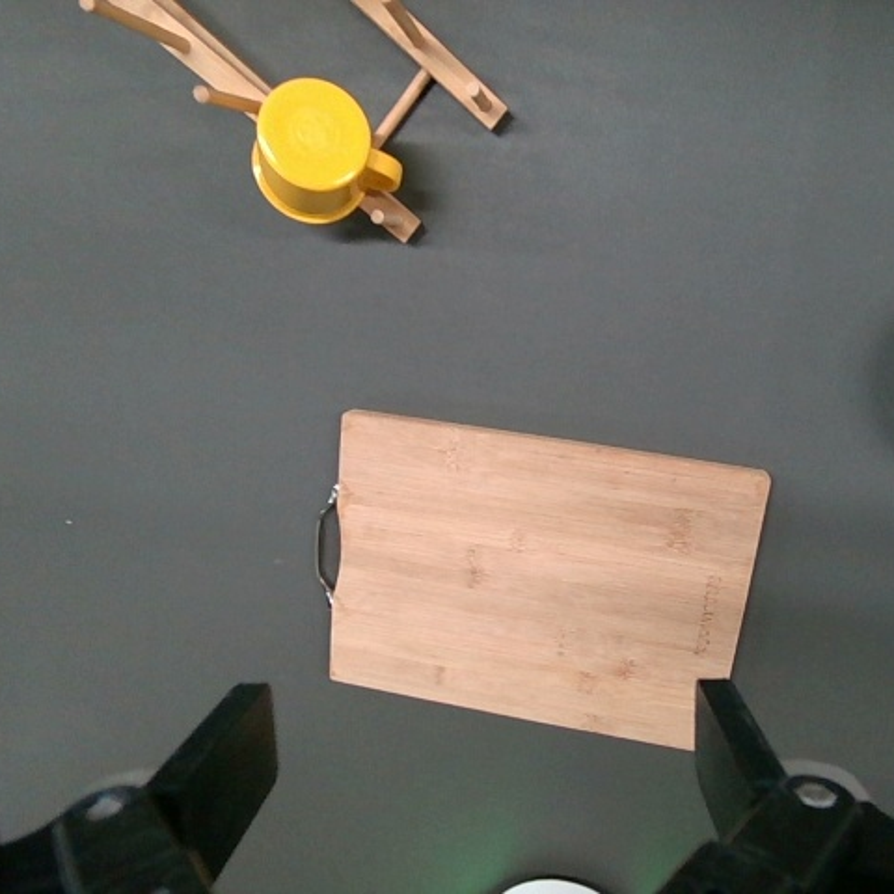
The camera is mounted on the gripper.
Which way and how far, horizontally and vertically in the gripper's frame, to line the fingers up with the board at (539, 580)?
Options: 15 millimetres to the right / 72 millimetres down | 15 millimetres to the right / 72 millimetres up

15 millimetres to the right / 72 millimetres down

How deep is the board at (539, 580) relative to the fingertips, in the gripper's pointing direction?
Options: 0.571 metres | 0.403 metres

0.403 metres

